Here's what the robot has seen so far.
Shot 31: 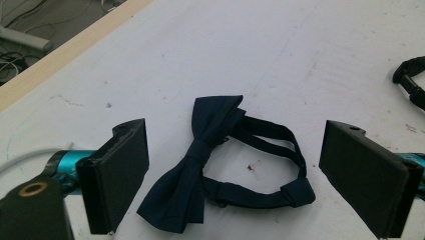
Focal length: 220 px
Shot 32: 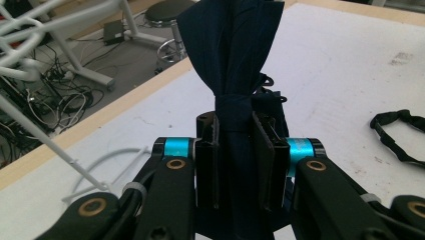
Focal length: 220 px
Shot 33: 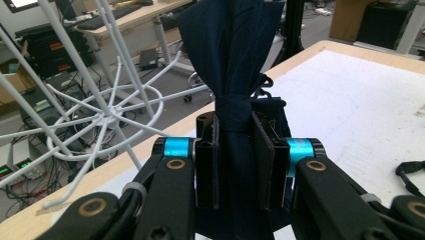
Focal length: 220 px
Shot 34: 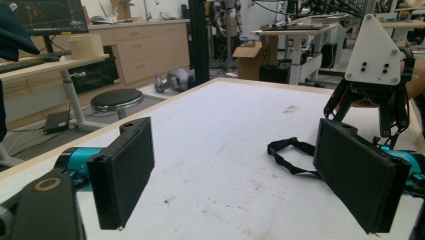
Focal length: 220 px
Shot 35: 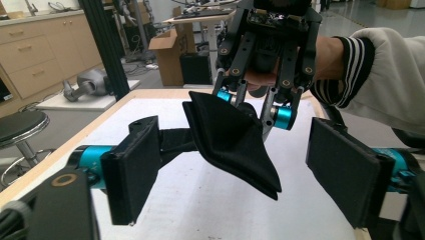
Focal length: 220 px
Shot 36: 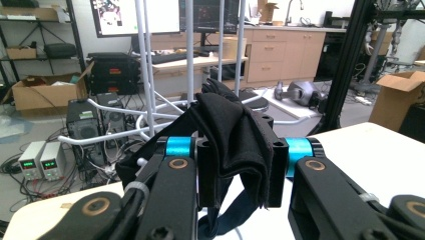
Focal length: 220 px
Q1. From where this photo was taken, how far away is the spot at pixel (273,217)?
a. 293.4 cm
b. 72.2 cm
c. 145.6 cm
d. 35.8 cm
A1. d. 35.8 cm

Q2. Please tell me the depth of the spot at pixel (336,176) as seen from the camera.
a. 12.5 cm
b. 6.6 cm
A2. b. 6.6 cm

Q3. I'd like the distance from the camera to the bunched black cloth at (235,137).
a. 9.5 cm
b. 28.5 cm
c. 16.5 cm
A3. a. 9.5 cm

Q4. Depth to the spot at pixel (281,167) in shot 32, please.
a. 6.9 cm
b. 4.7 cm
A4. a. 6.9 cm

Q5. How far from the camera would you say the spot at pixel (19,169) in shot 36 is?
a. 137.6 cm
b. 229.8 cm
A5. a. 137.6 cm

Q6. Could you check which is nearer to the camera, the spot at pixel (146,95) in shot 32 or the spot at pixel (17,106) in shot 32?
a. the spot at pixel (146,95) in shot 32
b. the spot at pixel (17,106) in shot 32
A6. a. the spot at pixel (146,95) in shot 32

